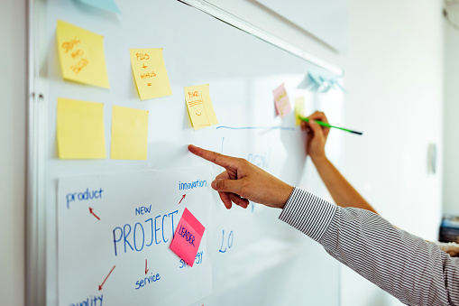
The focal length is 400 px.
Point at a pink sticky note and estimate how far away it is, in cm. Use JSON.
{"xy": [188, 237], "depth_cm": 61.2}
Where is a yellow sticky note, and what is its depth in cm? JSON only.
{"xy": [81, 55], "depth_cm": 48.9}
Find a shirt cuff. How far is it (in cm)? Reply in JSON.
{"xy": [307, 213], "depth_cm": 64.0}
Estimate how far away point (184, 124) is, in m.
0.61
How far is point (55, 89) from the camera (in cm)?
47.1
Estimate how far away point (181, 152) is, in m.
0.61
